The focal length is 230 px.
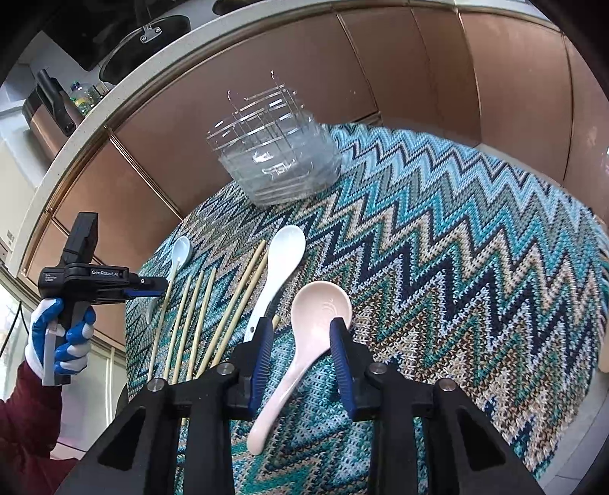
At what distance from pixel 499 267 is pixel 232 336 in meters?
0.25

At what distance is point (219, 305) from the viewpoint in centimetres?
24.8

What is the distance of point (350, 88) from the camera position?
44.1cm

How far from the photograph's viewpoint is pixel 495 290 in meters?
0.13

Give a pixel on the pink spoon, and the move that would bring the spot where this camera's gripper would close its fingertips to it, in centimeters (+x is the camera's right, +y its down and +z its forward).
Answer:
(304, 343), offset (0.2, 2.3, 4.3)

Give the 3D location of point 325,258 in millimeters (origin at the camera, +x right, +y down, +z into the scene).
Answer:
(24, -6, 226)

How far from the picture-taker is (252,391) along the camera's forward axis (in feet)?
0.23

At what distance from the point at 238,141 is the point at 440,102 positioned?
0.75 m

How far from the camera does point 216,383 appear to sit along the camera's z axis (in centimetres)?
7.0

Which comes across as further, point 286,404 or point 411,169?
point 411,169

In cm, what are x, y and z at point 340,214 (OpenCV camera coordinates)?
(4.4, -5.6, 25.5)

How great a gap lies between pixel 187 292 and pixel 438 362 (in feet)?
0.97

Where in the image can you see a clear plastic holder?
[274, 160]

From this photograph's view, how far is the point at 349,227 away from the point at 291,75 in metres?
0.40

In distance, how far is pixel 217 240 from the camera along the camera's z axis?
0.34 m

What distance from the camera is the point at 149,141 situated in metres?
0.35

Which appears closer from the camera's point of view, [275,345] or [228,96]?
[275,345]

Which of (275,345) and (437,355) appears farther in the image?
(275,345)

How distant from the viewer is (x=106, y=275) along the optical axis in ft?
0.64
